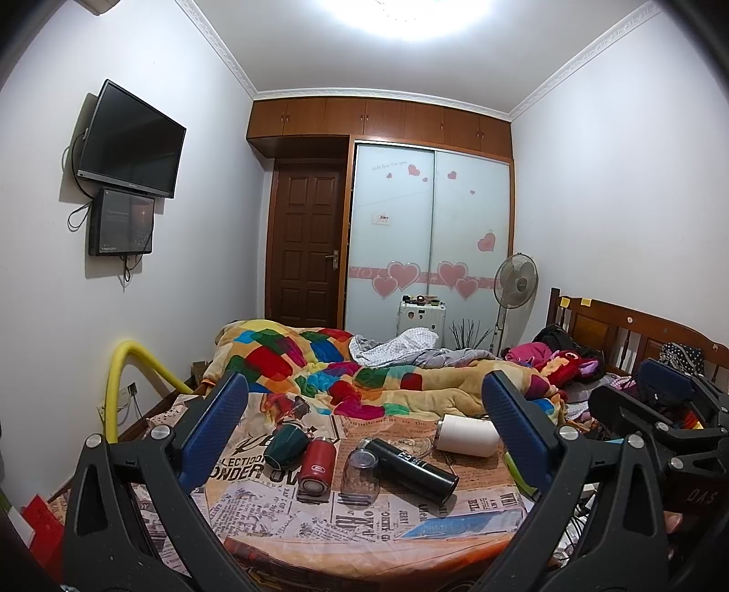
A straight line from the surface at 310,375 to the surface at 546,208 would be 2.06 m long.
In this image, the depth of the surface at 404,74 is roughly 1.83 m.
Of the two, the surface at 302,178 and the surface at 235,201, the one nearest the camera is the surface at 235,201.
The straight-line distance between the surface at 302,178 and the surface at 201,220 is 1.51 m.
